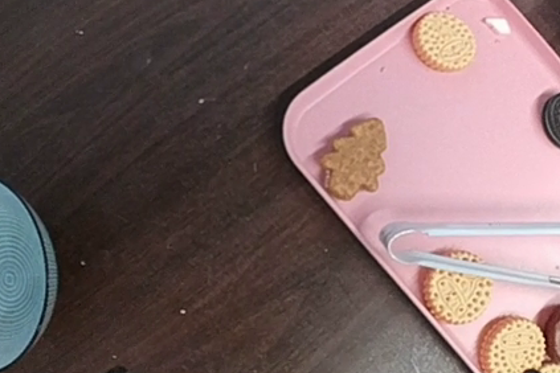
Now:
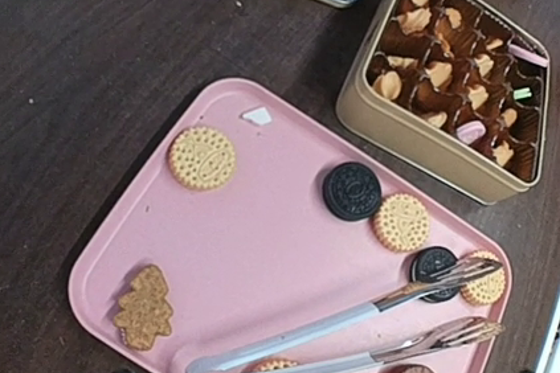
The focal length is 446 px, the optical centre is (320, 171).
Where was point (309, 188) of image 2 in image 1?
[531, 104]
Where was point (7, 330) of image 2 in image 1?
[198, 140]
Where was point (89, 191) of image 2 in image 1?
[326, 36]
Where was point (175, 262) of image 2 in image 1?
[396, 126]
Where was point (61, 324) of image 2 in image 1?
[260, 151]
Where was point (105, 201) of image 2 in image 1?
[340, 50]
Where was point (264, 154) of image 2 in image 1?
[498, 59]
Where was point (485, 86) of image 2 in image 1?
out of view
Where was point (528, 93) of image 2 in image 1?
out of view
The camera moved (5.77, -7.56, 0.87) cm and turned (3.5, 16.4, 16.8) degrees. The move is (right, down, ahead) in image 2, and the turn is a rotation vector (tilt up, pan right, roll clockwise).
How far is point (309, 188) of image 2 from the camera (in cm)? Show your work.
In image 1: (531, 104)
Lens distortion: too large to triangulate
Depth: about 34.0 cm
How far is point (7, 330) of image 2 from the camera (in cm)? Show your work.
In image 1: (198, 140)
Lens distortion: too large to triangulate
Depth: about 23.5 cm
